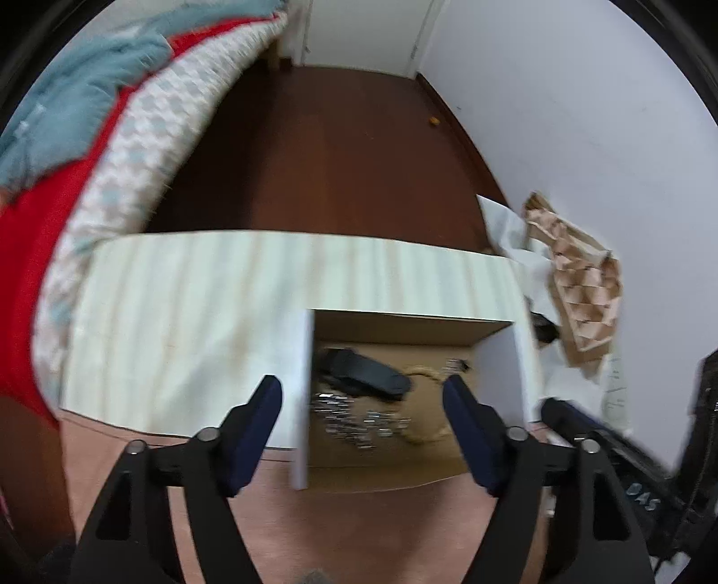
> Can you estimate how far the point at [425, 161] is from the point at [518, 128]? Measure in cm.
Approx. 46.2 centimeters
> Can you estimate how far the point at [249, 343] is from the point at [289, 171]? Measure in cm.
Approx. 88.8 centimeters
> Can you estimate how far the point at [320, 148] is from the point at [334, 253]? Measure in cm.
Approx. 94.8 centimeters
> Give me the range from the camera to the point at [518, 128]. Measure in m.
Approx. 0.828 meters
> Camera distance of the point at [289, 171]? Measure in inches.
Approx. 36.3 inches
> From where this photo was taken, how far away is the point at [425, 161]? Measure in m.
Approx. 1.110 meters
